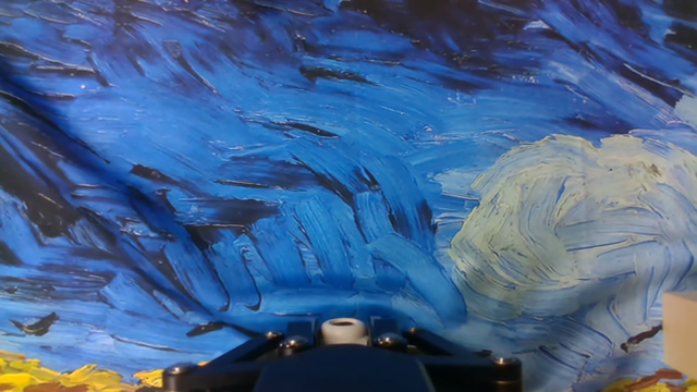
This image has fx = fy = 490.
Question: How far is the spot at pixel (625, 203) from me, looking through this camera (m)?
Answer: Approximately 0.420 m.

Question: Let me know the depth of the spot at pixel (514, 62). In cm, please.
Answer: Approximately 42.0 cm.

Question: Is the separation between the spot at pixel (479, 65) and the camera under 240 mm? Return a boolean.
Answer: False

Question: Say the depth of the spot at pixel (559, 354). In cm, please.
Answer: I'd estimate 41.3 cm.

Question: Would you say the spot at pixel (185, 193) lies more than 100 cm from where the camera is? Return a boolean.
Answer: False

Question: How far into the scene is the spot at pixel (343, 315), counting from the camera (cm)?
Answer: Close to 41.2 cm.

